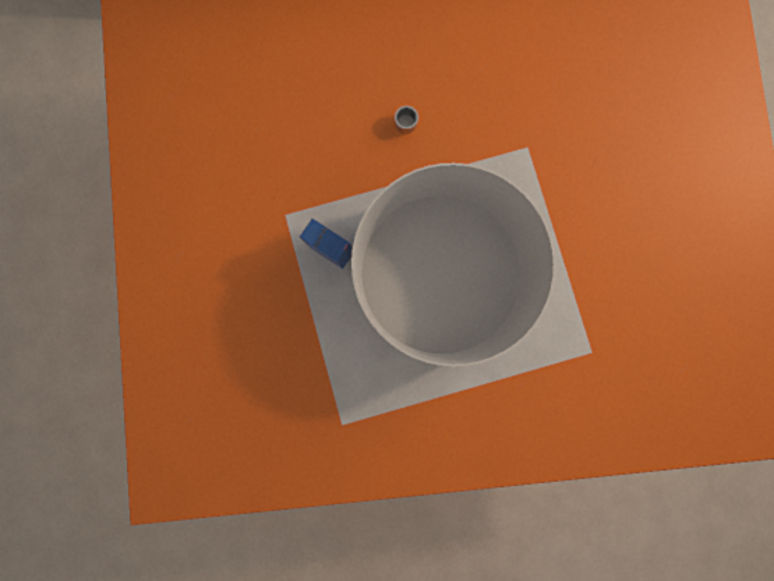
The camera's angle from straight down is 3 deg.
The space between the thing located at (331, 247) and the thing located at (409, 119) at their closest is 19.7 cm.
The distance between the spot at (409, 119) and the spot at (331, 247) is 27.4 cm.
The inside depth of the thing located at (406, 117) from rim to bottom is 3.1 cm.
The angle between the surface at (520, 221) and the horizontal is 89 deg.
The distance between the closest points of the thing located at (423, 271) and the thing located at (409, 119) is 10.0 cm.
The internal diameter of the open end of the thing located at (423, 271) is 25.2 cm.
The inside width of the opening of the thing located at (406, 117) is 3.0 cm.
